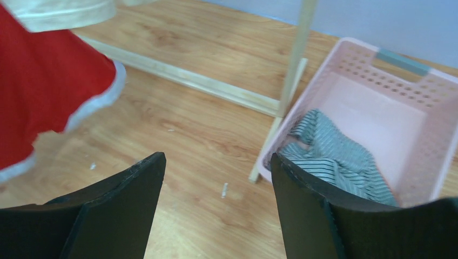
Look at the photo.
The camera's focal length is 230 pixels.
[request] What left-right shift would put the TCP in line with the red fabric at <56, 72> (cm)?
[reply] 22.6 centimetres to the left
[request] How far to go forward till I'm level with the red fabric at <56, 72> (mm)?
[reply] 177 millimetres
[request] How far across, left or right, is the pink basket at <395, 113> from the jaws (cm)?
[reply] 31.5 centimetres to the right
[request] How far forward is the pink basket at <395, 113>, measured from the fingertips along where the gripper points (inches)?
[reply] 8.4 inches
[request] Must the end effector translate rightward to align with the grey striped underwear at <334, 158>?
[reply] Yes
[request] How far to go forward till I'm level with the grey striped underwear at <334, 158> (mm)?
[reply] 109 millimetres
